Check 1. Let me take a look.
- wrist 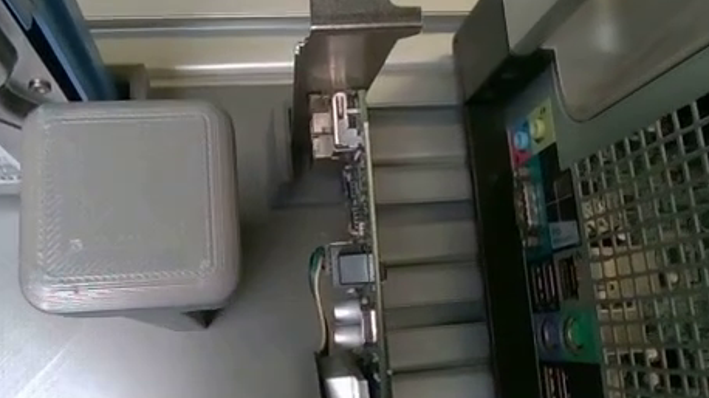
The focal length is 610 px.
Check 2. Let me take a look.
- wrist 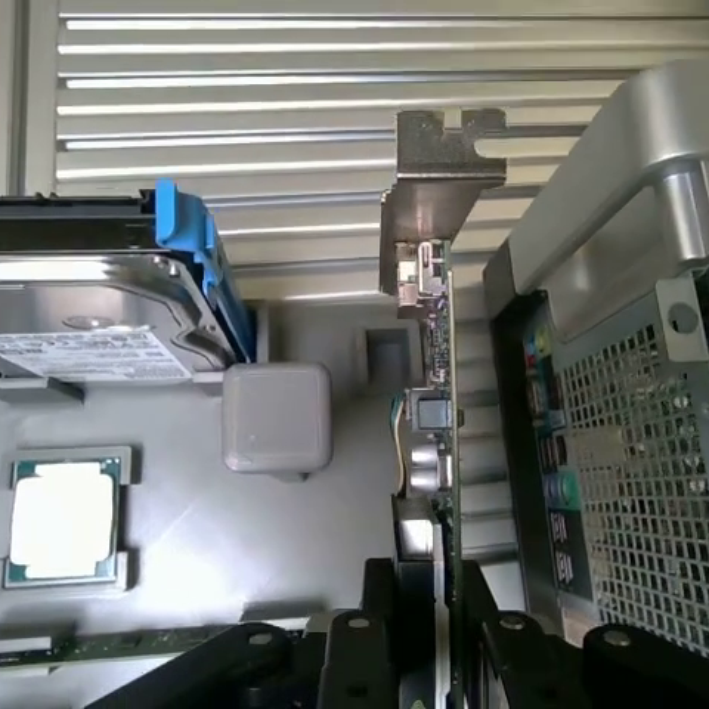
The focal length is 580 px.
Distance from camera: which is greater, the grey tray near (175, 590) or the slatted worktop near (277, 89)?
the slatted worktop
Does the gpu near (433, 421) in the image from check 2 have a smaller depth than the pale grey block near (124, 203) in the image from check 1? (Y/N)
N
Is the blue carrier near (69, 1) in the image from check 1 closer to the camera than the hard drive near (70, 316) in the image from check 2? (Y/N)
Y
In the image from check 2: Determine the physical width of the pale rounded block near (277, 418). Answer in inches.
around 1.1 inches
